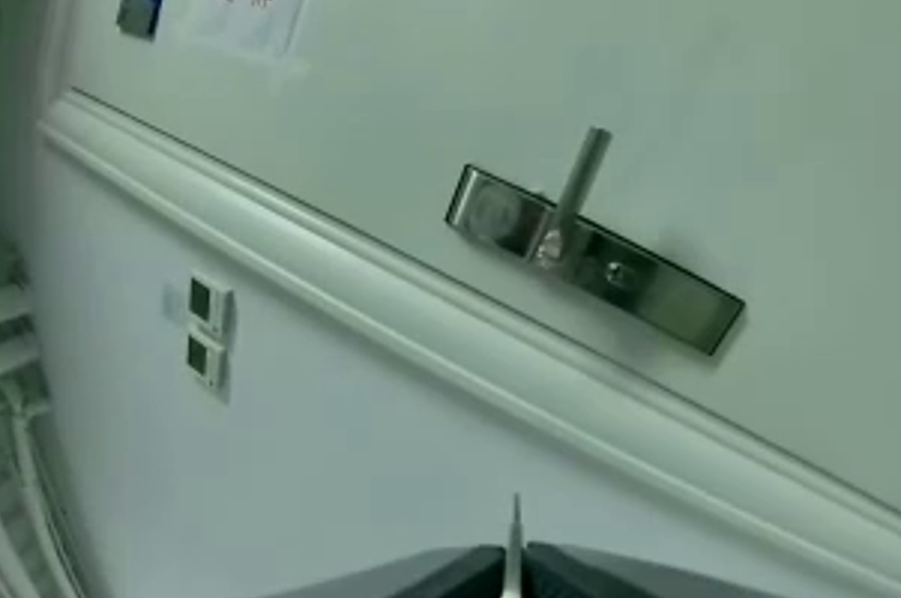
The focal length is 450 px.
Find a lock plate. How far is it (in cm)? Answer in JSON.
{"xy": [594, 258], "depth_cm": 45.6}
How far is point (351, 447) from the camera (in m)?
0.649
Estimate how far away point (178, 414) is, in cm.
76.4
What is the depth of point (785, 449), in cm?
48.1
